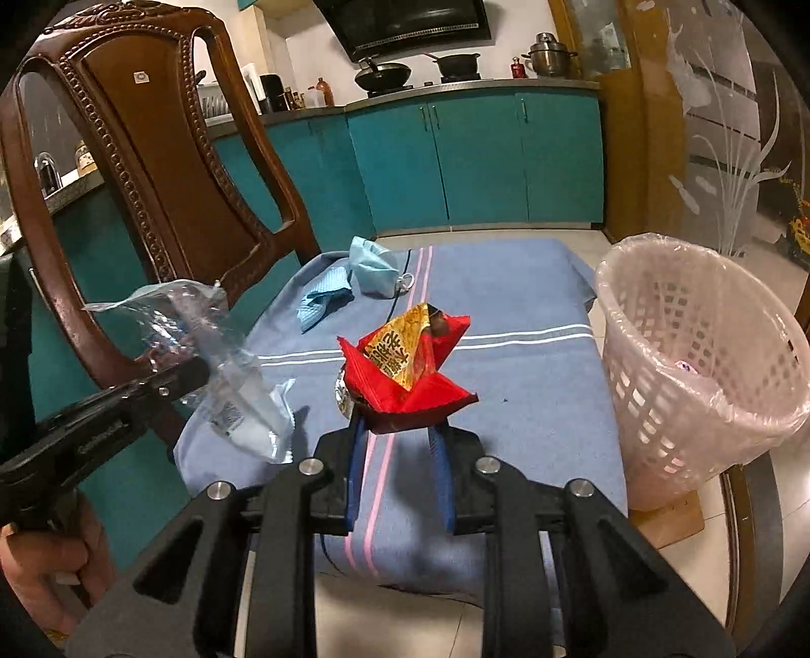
**Question:** Starting a slow downward pan at the top of the picture, which would a viewer see before the other: the blue face mask at pixel <375, 268> or the red wrapper at pixel <389, 407>?
Options: the blue face mask | the red wrapper
**Answer:** the blue face mask

**Question:** If a fog effect that thickens with distance were added to this image, which of the blue face mask at pixel <375, 268> or the red wrapper at pixel <389, 407> would stay more clearly visible?
Options: the blue face mask | the red wrapper
**Answer:** the red wrapper

